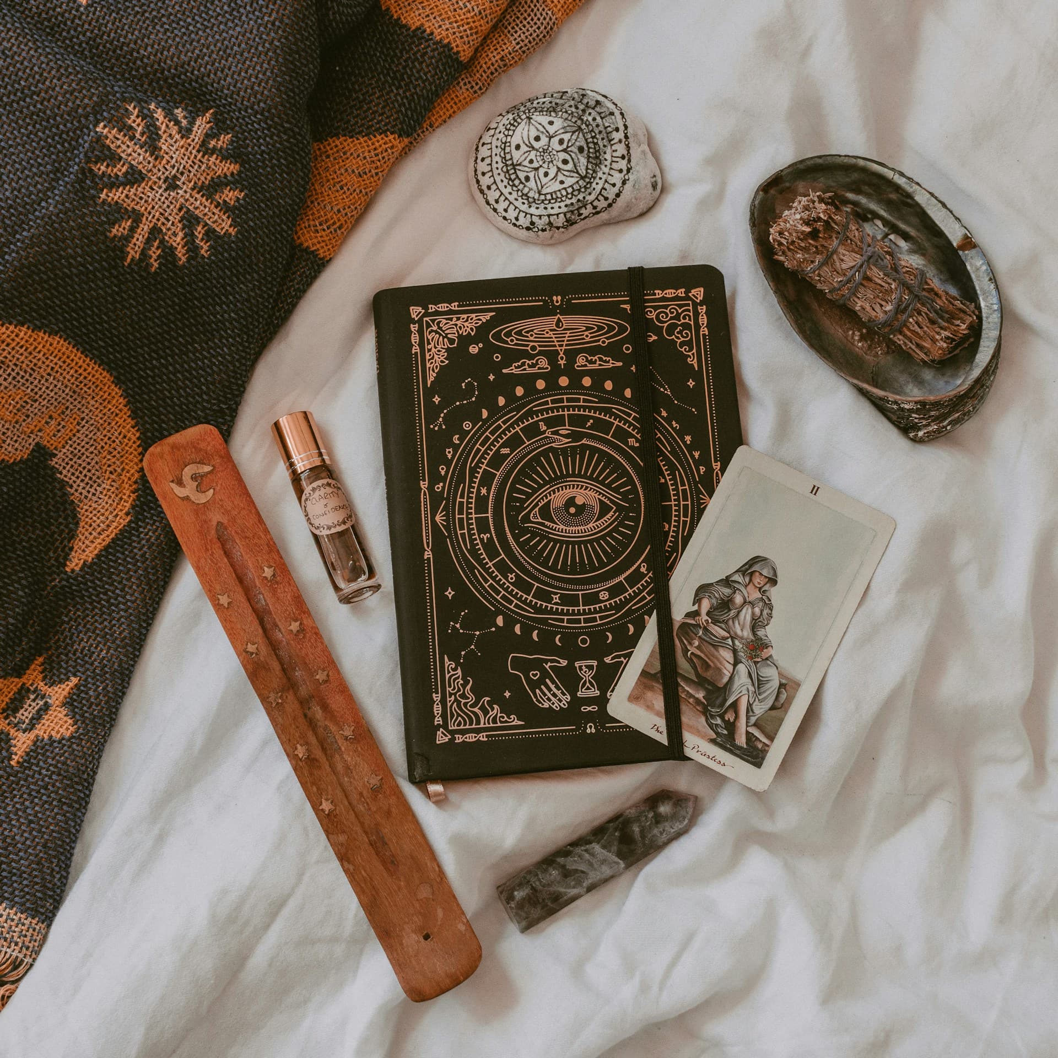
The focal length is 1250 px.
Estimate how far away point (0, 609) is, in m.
0.49
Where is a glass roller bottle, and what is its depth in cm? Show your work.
Position in the image: (325, 507)
Edges: (287, 416), (361, 598)
Span in the image = sqrt((361 - 287)**2 + (598 - 416)**2) = 196 px
Physical span ~ 8.1 cm
Distance from the camera = focal length * physical span / span in the image = 1250 * 8.1 / 196 = 51.7 cm
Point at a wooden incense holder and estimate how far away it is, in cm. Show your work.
Position in the image: (313, 713)
Edges: (173, 434), (449, 988)
Span in the image = sqrt((449 - 173)**2 + (988 - 434)**2) = 619 px
Physical span ~ 25.2 cm
Distance from the camera = focal length * physical span / span in the image = 1250 * 25.2 / 619 = 50.9 cm
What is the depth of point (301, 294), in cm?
52.3
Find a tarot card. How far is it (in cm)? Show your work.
Position in the image: (754, 617)
Edges: (691, 756), (815, 484)
Span in the image = sqrt((815 - 691)**2 + (756 - 484)**2) = 299 px
Physical span ~ 12.5 cm
Distance from the camera = focal length * physical span / span in the image = 1250 * 12.5 / 299 = 52.3 cm
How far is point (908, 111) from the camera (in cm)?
54.1
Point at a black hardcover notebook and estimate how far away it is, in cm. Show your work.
Position in the image: (540, 502)
Edges: (485, 773), (582, 274)
Span in the image = sqrt((582 - 485)**2 + (773 - 274)**2) = 508 px
Physical span ~ 21.3 cm
Distance from the camera = focal length * physical span / span in the image = 1250 * 21.3 / 508 = 52.4 cm
